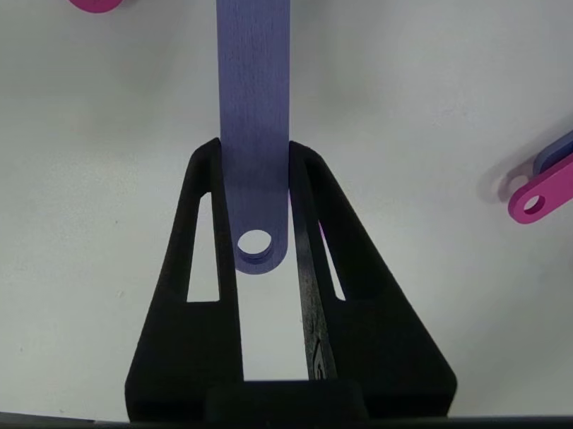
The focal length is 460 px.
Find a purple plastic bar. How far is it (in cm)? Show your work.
Position in the image: (251, 11)
Edge pixels: (220, 102), (288, 102)
Apparent span = 288 - 220 = 68 px
Real span ≈ 1.7 cm
Depth = focal length * real span / apparent span = 460 * 1.7 / 68 = 11.5 cm
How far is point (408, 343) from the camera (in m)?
0.071
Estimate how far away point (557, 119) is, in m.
0.183
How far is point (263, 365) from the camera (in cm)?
21.9
